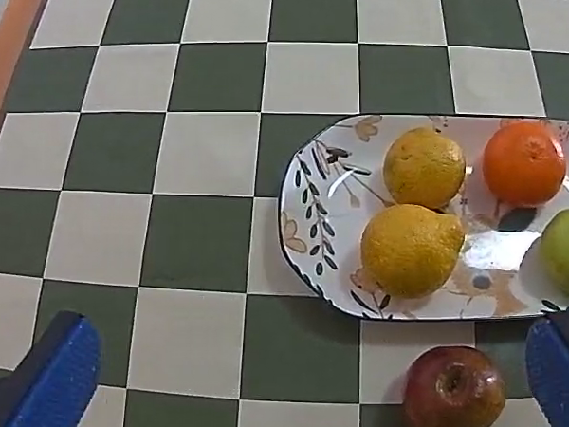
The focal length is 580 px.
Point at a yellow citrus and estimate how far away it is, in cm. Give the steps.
Position in the image: (412, 247)
Endpoints: (362, 236), (454, 266)
Size in pixels = √((454 − 362)² + (266 − 236)²) = 97 px
Actual size ≈ 5.9 cm
Depth = focal length × actual size ÷ size in pixels = 580 × 5.9 ÷ 97 = 35.3 cm
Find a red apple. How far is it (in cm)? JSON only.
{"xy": [454, 388], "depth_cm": 30.8}
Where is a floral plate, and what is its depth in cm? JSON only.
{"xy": [333, 182], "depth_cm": 42.2}
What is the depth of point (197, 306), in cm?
38.9
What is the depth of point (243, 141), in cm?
45.2
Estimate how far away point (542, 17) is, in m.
0.512
